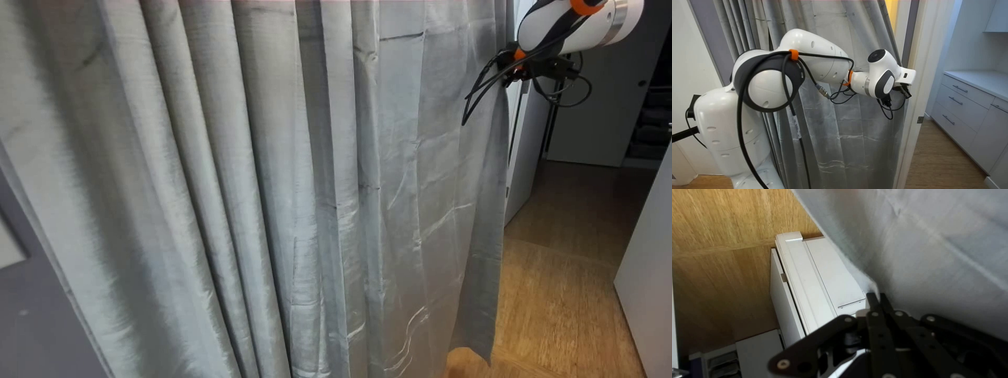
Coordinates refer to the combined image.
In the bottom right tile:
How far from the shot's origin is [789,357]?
0.09m

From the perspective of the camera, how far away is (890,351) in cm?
8.6

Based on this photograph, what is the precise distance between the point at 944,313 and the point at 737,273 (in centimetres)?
236.2

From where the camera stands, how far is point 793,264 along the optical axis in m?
1.73

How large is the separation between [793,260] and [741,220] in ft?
1.70

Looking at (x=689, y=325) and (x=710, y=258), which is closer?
(x=710, y=258)

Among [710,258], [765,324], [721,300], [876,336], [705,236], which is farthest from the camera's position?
[765,324]

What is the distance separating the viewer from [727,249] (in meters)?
1.79

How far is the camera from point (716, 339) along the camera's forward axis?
3.66 meters

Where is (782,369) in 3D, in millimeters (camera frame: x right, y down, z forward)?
(-25, 36, 82)

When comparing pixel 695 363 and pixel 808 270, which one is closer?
pixel 808 270

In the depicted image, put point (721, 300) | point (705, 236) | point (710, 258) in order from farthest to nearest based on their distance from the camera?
1. point (721, 300)
2. point (710, 258)
3. point (705, 236)

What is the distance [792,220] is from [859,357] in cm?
184.8

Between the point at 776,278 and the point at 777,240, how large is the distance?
1.431 feet

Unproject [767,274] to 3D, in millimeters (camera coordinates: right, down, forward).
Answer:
(-917, -126, 2394)

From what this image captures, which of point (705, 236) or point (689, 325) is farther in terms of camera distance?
point (689, 325)

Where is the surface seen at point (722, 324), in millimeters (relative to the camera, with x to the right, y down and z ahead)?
(-1962, 646, 3172)

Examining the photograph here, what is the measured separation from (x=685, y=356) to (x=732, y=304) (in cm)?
227.2

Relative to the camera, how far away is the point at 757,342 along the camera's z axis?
4.32 meters

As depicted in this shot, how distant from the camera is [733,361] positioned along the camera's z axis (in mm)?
4345

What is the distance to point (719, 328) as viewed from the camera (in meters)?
3.24

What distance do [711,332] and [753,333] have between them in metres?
0.95

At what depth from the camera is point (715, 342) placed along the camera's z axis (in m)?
3.76
